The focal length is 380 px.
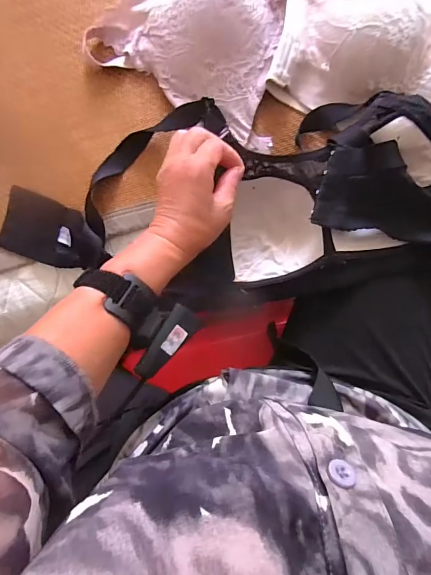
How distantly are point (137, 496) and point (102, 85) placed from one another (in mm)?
439

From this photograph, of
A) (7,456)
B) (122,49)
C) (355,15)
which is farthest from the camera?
(122,49)

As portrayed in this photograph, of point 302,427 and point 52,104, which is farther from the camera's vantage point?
point 52,104

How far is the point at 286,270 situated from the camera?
40.6 centimetres

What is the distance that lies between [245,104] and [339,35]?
0.117 m

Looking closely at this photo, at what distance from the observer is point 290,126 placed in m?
0.439

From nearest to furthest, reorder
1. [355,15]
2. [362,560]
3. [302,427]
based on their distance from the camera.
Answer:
[362,560] < [302,427] < [355,15]

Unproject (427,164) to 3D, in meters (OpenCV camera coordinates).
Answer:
(0.203, -0.116, 0.357)

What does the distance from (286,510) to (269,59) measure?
0.436 meters

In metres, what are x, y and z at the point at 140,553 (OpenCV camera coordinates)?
(-0.026, 0.094, 0.129)

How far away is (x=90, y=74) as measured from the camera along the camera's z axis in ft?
1.453

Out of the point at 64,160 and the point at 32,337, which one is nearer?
the point at 32,337

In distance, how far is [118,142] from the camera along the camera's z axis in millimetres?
440

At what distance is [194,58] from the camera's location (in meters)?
0.410

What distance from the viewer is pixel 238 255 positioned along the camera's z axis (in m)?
0.445

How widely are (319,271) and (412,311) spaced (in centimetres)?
9.7

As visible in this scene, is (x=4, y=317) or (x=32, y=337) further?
(x=4, y=317)

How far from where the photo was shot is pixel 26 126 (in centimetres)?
44.7

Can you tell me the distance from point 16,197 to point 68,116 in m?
0.110

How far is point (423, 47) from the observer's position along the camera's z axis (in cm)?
40.4

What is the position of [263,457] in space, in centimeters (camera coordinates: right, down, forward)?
(2.2, 7.6, 16.3)

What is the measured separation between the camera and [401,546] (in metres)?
0.128

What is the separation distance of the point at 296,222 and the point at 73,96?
290 mm
